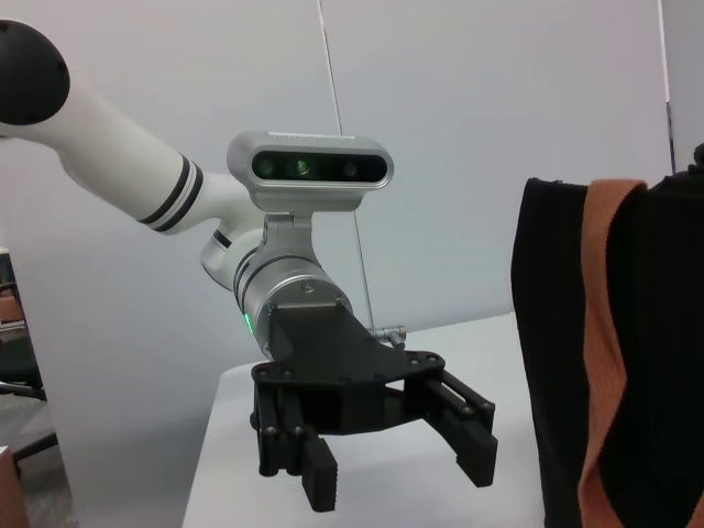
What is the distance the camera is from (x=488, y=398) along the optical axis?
0.59 metres

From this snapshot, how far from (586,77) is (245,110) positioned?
1.370 ft

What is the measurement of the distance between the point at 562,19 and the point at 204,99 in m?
0.44

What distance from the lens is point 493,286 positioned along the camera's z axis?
0.84 meters

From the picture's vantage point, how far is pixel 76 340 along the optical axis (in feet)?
2.58

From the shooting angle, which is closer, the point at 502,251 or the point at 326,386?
the point at 326,386

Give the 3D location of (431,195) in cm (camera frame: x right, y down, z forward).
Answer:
(8.9, -8.7, 81.7)

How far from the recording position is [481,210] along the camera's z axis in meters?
0.83

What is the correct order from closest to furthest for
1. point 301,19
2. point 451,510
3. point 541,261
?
point 541,261
point 451,510
point 301,19

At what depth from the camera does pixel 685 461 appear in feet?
0.83

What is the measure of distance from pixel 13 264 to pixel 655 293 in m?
0.72

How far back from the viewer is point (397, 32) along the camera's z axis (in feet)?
2.58

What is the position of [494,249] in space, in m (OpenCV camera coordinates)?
(0.169, -0.021, 0.835)

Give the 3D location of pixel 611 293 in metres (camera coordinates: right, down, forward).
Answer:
(0.105, 0.011, 0.279)

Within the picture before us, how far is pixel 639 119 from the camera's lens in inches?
33.05

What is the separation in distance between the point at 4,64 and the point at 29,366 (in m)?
2.15

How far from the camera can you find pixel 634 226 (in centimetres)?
26.8

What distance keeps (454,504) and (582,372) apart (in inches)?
6.85

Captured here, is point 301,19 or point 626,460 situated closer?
point 626,460

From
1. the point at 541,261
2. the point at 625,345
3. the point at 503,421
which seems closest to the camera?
the point at 625,345

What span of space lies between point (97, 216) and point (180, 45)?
21.7 cm

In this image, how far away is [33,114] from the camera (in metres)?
0.39

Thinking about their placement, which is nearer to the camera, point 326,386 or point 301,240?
point 326,386
